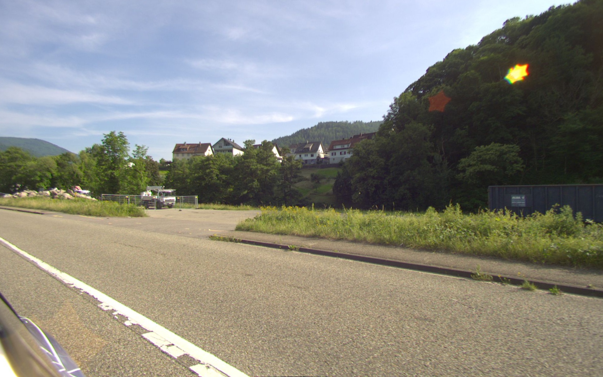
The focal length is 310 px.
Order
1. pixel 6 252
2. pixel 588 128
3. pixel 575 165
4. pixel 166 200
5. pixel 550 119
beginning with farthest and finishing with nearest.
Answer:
1. pixel 550 119
2. pixel 575 165
3. pixel 588 128
4. pixel 166 200
5. pixel 6 252

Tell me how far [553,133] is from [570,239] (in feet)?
258

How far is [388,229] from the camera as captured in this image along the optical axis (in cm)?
819

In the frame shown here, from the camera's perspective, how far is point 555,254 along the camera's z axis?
18.3 feet

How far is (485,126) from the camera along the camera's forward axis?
67.0 m

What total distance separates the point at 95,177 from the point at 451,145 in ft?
268

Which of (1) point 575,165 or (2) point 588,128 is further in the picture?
(1) point 575,165

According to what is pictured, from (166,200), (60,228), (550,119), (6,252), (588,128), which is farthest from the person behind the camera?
(550,119)

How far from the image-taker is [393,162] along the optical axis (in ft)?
252

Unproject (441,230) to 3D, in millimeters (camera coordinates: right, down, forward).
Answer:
(3488, 1007, 7561)

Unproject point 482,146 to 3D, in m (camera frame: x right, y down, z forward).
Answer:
(41.55, -8.97, 69.96)

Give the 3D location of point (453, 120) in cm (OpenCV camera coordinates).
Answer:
(3628, -1505, 7279)

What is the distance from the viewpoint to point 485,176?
64580mm

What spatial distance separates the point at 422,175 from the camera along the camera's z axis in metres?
67.7

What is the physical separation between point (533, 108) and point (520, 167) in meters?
17.7

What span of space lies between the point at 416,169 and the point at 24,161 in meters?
95.9

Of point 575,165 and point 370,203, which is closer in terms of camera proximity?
point 575,165

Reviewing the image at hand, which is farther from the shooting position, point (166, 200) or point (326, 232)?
point (166, 200)

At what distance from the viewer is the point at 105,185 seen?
215ft

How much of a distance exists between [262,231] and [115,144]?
64641mm

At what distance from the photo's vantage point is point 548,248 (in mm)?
5681

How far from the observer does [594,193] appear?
1817cm

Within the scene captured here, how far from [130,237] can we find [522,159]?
259 ft
